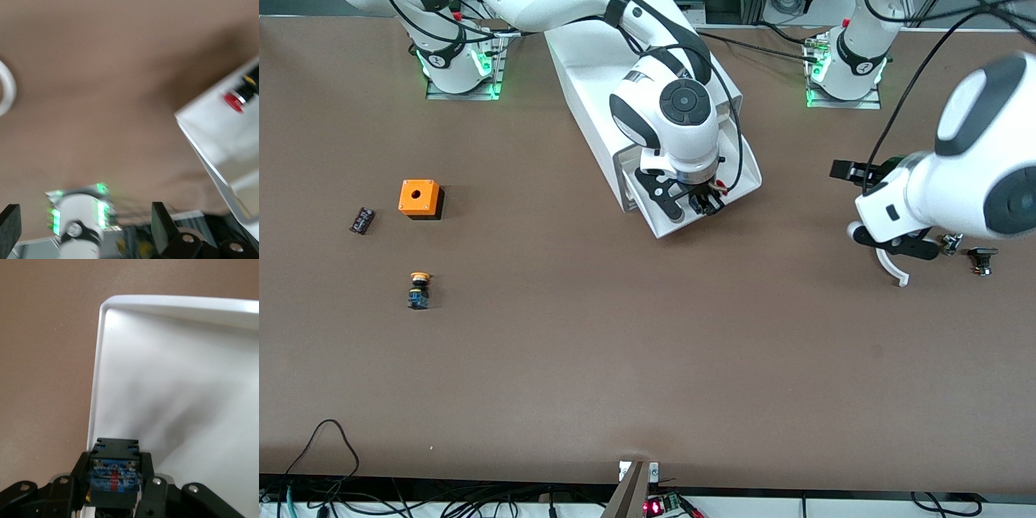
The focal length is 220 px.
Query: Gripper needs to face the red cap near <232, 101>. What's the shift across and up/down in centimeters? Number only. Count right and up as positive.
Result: (+22.4, +8.1)
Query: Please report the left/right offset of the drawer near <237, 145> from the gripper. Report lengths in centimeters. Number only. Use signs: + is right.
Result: +27.0
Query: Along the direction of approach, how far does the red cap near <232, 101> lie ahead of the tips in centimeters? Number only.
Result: 20.3
